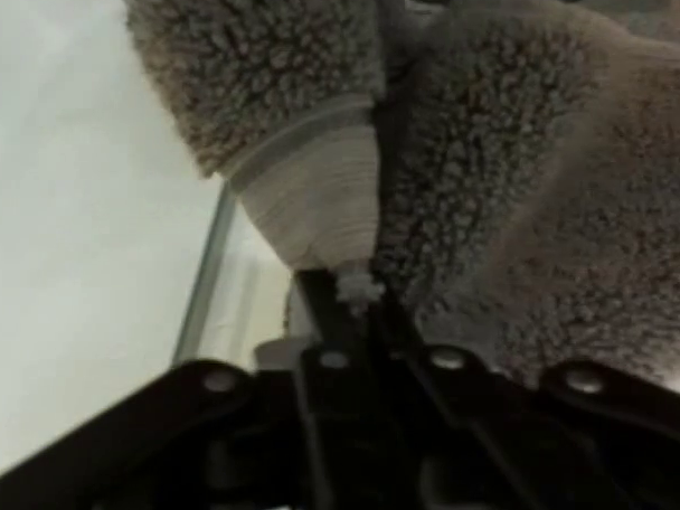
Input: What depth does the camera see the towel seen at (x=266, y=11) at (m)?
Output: 0.170 metres
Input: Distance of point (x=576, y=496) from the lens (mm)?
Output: 96 millimetres
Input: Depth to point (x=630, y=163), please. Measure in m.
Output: 0.198 metres
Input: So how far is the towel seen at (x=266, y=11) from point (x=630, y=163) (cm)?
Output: 8.9 centimetres
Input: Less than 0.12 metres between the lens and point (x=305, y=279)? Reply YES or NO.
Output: NO
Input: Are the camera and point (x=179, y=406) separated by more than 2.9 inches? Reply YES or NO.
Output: YES
